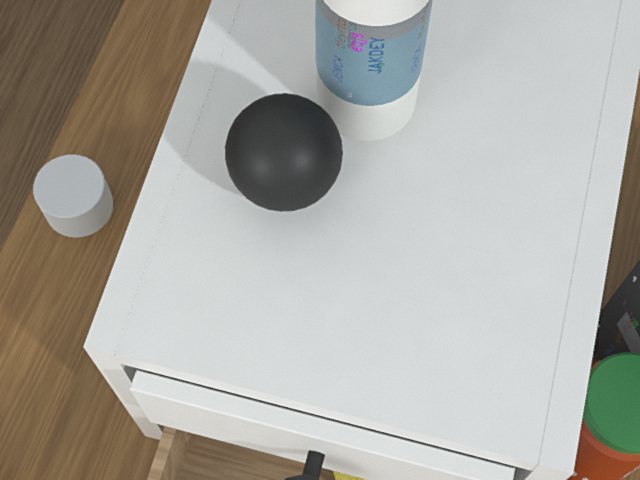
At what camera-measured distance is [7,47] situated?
175.2 centimetres

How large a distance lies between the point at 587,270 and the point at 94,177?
39.6cm

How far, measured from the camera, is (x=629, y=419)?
626 millimetres

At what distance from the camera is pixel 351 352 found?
55.5 centimetres

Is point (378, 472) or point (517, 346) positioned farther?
point (378, 472)

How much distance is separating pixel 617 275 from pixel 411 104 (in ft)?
0.964

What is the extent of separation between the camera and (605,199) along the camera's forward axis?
1.939 feet

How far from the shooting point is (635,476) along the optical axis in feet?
2.432

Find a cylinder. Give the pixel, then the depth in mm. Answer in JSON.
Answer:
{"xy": [73, 195], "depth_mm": 788}

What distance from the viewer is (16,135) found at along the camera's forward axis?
1684 mm

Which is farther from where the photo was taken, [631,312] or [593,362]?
[593,362]

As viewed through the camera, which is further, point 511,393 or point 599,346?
point 599,346

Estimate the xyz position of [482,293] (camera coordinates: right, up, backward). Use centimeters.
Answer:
(9.0, -3.0, -56.9)

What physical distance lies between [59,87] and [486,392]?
1328 millimetres

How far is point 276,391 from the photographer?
547mm

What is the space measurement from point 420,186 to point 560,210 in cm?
8.1

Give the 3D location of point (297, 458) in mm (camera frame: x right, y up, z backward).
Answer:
(-14, -132, -621)

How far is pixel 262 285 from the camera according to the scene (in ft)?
1.872
